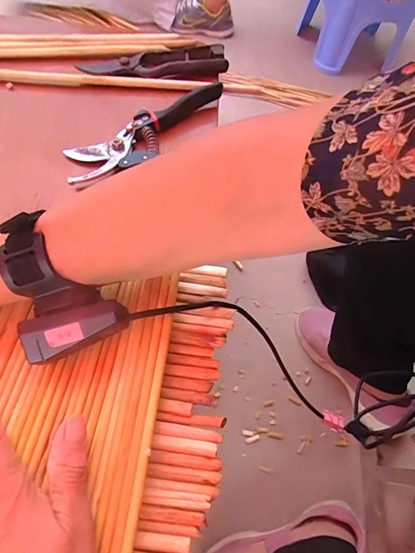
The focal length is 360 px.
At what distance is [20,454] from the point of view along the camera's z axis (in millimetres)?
237

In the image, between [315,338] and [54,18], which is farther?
[54,18]

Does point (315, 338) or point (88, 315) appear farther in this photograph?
point (315, 338)

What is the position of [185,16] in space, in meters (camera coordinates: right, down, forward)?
(-0.073, -0.874, 1.226)

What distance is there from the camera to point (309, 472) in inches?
23.72

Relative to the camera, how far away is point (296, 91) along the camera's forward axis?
1.13 metres

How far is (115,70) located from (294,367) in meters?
0.56

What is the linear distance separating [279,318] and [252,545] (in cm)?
38.2

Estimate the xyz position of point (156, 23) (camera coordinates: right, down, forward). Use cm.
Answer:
(-17.4, -86.4, 124.3)

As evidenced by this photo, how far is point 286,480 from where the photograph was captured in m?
0.60

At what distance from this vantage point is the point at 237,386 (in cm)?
66.4

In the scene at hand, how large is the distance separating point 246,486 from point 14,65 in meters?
0.71

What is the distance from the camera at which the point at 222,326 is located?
305 millimetres

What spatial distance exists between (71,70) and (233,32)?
3.424 feet

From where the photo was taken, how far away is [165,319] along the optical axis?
10.80 inches

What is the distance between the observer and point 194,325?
30.4cm

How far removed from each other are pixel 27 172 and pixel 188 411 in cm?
32.6

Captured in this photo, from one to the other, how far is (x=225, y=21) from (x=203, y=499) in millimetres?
1433

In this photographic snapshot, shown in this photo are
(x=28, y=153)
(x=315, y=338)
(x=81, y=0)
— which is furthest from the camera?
(x=81, y=0)

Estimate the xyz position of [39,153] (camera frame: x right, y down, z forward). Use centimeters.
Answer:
(-19.8, -14.5, 42.9)

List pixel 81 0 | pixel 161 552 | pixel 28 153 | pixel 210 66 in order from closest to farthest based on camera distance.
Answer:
pixel 161 552, pixel 28 153, pixel 210 66, pixel 81 0

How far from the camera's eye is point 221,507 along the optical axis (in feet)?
1.88

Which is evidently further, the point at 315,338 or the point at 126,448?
the point at 315,338
